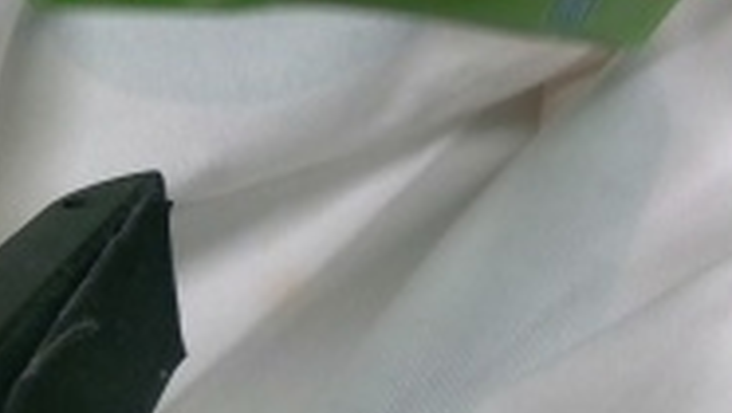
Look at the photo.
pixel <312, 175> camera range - 181 mm
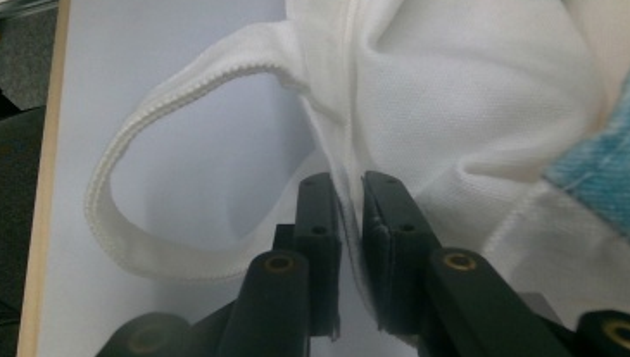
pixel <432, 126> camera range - 117 mm
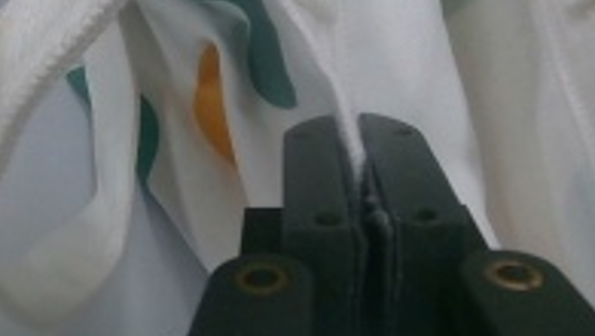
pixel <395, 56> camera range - 116 mm
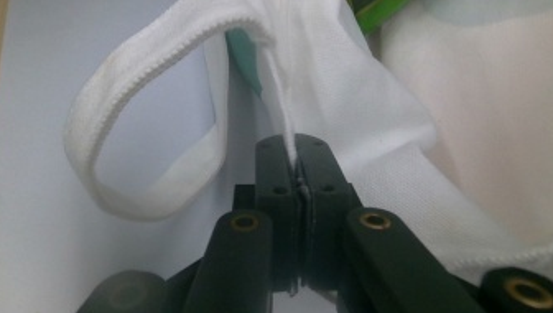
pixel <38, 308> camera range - 177 mm
